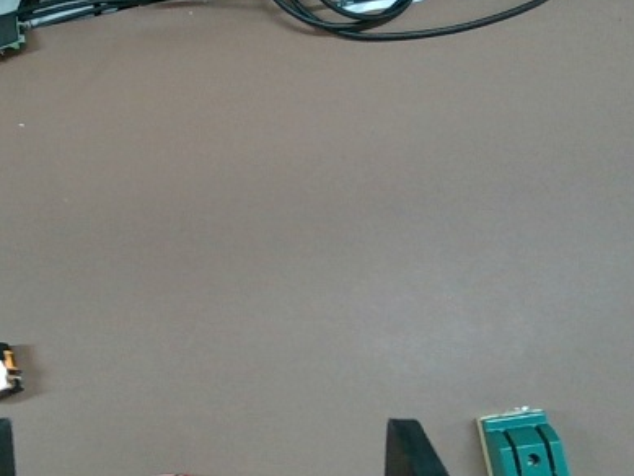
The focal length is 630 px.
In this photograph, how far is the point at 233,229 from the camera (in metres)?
0.533

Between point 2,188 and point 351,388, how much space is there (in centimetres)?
35.7

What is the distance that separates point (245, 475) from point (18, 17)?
18.47 inches

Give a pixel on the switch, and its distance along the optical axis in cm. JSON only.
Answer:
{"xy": [528, 462], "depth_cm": 44.3}

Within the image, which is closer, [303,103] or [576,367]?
[576,367]

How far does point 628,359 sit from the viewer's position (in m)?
0.495

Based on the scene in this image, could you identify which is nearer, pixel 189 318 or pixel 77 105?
pixel 189 318

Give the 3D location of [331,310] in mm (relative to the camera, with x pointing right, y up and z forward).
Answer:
(11, -58, 513)

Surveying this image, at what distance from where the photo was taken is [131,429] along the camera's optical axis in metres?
0.493

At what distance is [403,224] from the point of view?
529 millimetres

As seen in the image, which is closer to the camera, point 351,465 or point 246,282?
point 351,465

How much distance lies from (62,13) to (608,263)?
21.10 inches

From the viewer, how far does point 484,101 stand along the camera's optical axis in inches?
21.76

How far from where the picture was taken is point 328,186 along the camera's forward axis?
1.768ft

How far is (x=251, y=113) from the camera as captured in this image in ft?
1.833

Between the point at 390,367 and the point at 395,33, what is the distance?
291 mm

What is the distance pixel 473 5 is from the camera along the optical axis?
57.4 centimetres

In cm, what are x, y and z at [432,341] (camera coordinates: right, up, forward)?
(8.8, -8.0, 50.3)
